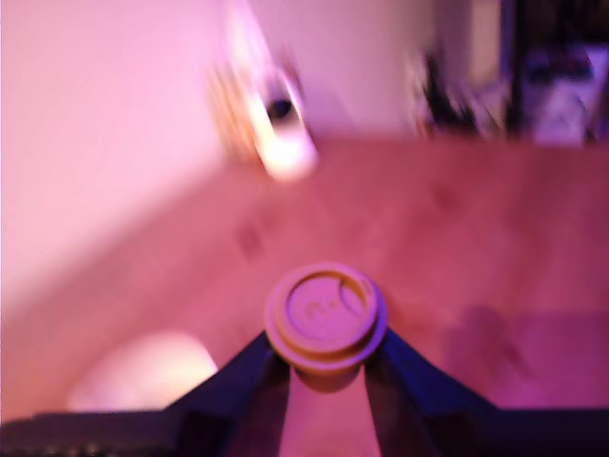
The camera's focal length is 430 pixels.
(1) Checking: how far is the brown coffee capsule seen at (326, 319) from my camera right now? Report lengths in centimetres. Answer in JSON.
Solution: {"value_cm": 10.8}
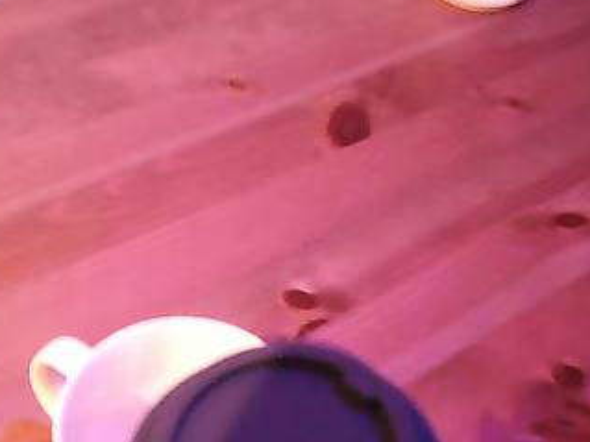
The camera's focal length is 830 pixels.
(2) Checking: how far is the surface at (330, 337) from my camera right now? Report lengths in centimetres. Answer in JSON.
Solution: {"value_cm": 39.1}
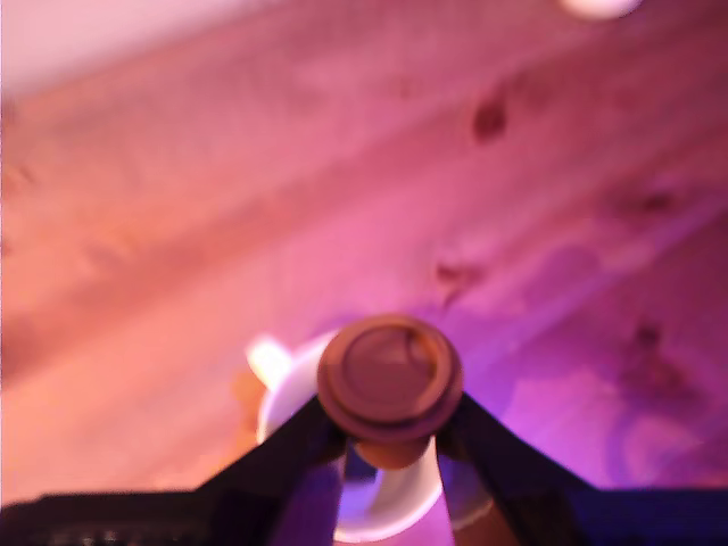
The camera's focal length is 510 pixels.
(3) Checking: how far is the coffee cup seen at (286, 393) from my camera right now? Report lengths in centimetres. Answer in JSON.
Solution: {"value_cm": 22.7}
